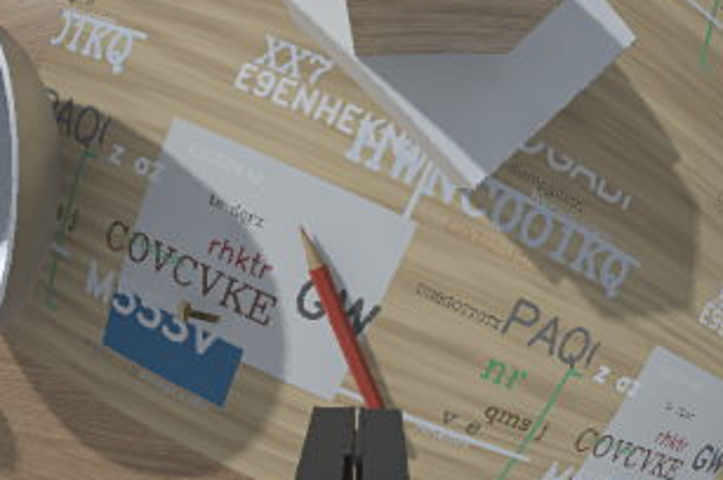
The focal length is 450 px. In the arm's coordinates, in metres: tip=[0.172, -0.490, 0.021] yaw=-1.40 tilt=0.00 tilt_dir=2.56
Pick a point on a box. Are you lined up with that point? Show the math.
Box: at (467, 88)
Going straight down, the gripper lands at: (365, 329)
Gap right in the picture ≈ 0.034 m
Gap up in the picture ≈ 0.099 m
Picture right, in the arm's axes = (cos(yaw), sin(yaw)) = (cos(-1.40), sin(-1.40)) = (0.170, -0.985)
Picture up, in the arm's axes = (-sin(yaw), cos(yaw)) = (0.985, 0.170)
Move = gap right · picture right + gap up · picture up = 0.034 · (0.170, -0.985) + 0.099 · (0.985, 0.170) = (0.103, -0.017) m
Target = tip + move = (0.172, -0.490) + (0.103, -0.017) = (0.275, -0.507) m
Distance to move = √(0.103² + (-0.017)²) = 0.104 m
Lined up (within 0.02 m)? 0.104 ≥ 0.02, so no
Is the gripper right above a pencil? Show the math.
Pencil: at (340, 325)
Going straight down, the gripper lands at: (365, 329)
Gap right in the picture ≈ -0.011 m
Gap up in the picture ≈ 0.004 m
Picture right, in the arm's axes = (cos(yaw), sin(yaw)) = (cos(-1.40), sin(-1.40)) = (0.170, -0.985)
Picture up, in the arm's axes = (-sin(yaw), cos(yaw)) = (0.985, 0.170)
Move = gap right · picture right + gap up · picture up = -0.011 · (0.170, -0.985) + 0.004 · (0.985, 0.170) = (0.002, 0.012) m
Target = tip + move = (0.172, -0.490) + (0.002, 0.012) = (0.174, -0.478) m
Distance to move = √(0.002² + 0.012²) = 0.012 m
Lined up (within 0.02 m)? 0.012 < 0.02, so yes
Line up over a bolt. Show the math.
Bolt: at (194, 314)
Going straight down, the gripper lands at: (365, 329)
Gap right in the picture ≈ -0.077 m
Gap up in the picture ≈ 0.006 m
Picture right, in the arm's axes = (cos(yaw), sin(yaw)) = (cos(-1.40), sin(-1.40)) = (0.170, -0.985)
Picture up, in the arm's axes = (-sin(yaw), cos(yaw)) = (0.985, 0.170)
Move = gap right · picture right + gap up · picture up = -0.077 · (0.170, -0.985) + 0.006 · (0.985, 0.170) = (-0.007, 0.077) m
Target = tip + move = (0.172, -0.490) + (-0.007, 0.077) = (0.165, -0.413) m
Distance to move = √((-0.007)² + 0.077²) = 0.077 m
Lined up to begin with (within 0.02 m)? 0.077 ≥ 0.02, so no
